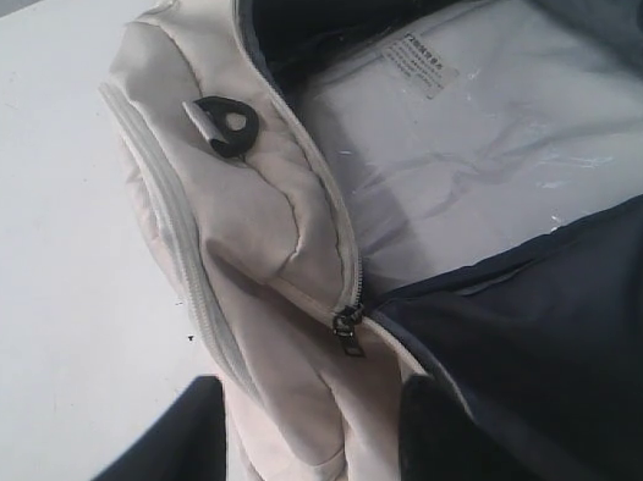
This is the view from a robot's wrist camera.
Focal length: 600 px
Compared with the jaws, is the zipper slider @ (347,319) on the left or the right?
right

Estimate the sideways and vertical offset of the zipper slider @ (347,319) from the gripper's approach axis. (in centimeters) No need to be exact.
right by 2 cm and down by 5 cm

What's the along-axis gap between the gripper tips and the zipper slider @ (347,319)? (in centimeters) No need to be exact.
15 cm

